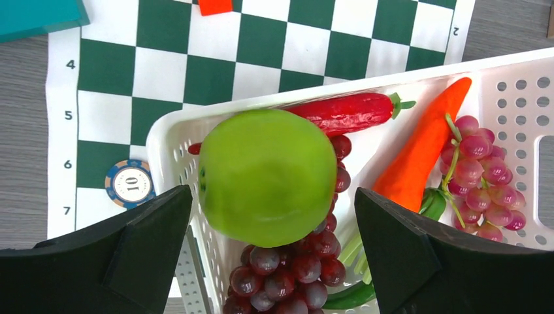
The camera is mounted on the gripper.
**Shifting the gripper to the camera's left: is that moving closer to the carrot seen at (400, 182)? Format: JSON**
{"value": "no"}

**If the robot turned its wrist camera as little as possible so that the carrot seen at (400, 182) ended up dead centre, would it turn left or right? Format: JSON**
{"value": "right"}

